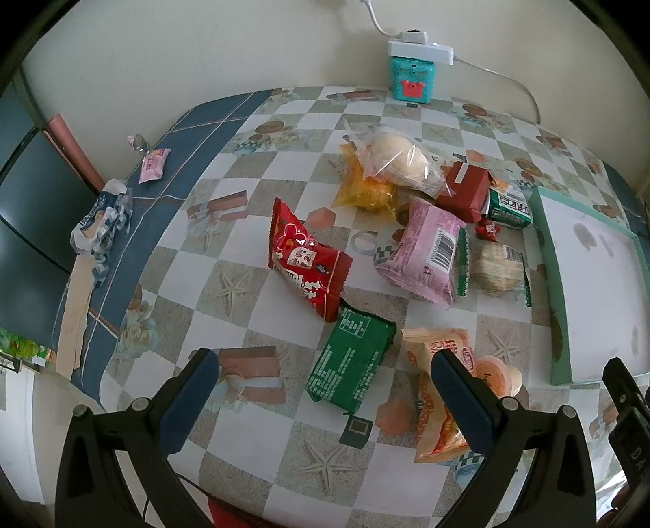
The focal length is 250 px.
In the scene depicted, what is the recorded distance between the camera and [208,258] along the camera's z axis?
0.253m

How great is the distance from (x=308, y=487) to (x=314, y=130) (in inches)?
17.06

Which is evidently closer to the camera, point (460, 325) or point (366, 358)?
point (366, 358)

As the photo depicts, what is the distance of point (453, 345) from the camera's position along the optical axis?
0.504 feet

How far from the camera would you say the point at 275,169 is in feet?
0.990

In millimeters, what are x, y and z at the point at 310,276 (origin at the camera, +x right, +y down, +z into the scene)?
(-9, -2, 175)

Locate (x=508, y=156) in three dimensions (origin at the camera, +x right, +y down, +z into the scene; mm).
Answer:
(278, -186, 267)

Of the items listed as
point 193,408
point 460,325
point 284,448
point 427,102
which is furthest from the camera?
point 427,102

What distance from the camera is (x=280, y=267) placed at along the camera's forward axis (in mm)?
181

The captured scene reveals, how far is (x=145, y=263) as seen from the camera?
0.878ft

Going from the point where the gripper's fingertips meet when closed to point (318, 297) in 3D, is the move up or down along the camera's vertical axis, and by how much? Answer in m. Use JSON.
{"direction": "up", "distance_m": 0.021}

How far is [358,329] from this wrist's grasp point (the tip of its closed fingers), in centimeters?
5.1

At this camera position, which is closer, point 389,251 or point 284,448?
point 284,448

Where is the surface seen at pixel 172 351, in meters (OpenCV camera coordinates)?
(-0.154, 0.073, 0.212)

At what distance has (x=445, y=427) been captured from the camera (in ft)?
0.404

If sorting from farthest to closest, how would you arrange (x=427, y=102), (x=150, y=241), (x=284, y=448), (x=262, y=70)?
(x=262, y=70), (x=427, y=102), (x=150, y=241), (x=284, y=448)

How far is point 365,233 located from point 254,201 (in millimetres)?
138

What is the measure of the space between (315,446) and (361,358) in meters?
0.080

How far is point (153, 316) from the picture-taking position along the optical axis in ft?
0.761

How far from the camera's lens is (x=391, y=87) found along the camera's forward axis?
15.19 inches

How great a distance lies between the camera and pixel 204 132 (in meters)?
0.401

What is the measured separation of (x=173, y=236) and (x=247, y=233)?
113 mm

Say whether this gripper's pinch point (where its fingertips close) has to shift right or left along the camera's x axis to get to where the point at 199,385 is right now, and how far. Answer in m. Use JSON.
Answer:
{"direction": "left", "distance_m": 0.048}

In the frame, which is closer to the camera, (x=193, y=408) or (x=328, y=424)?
(x=193, y=408)

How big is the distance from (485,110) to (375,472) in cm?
58.2

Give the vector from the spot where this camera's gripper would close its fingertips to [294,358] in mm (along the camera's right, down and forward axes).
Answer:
(-24, 30, 65)

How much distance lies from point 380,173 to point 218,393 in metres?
0.236
